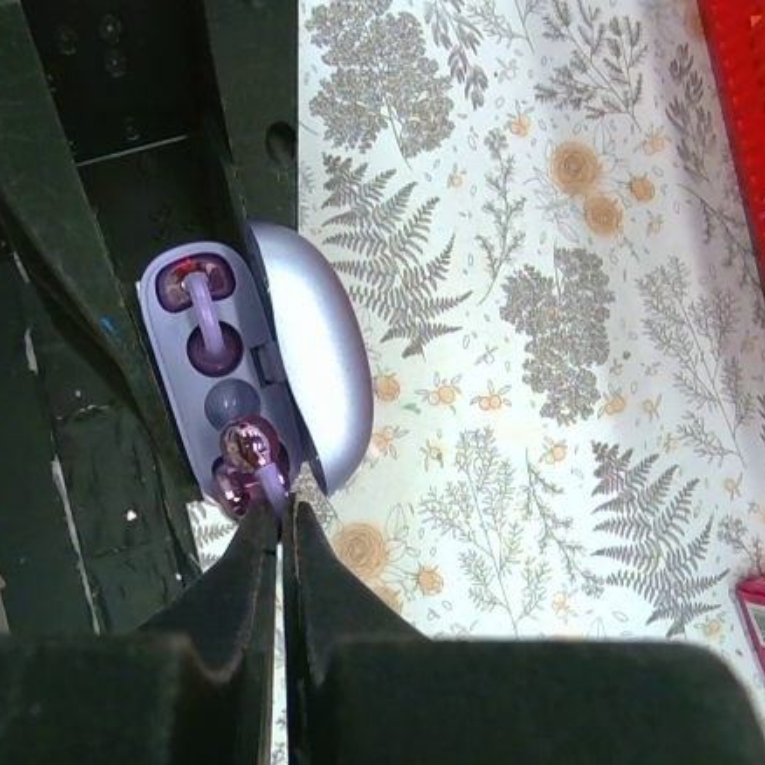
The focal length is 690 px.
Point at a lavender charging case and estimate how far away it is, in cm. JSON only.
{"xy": [294, 367], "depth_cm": 14.2}
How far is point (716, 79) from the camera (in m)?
0.522
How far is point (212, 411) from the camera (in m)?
0.161
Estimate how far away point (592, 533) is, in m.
0.501
